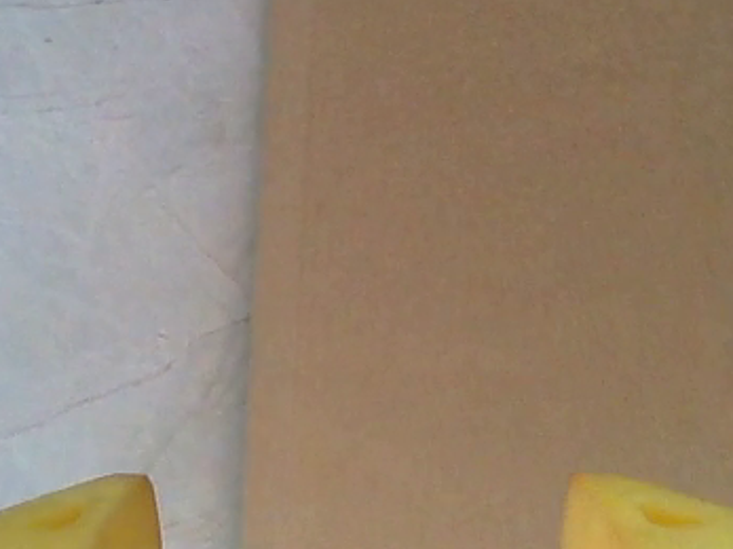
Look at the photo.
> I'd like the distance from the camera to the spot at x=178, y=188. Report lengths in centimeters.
Roughly 27.1 cm from the viewpoint.
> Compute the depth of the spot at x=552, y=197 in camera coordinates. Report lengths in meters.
Its depth is about 0.191 m.
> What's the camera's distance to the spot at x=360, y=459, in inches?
The camera is 9.4 in from the spot at x=360, y=459.
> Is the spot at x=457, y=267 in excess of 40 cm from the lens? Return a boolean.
false
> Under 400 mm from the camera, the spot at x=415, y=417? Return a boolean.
true
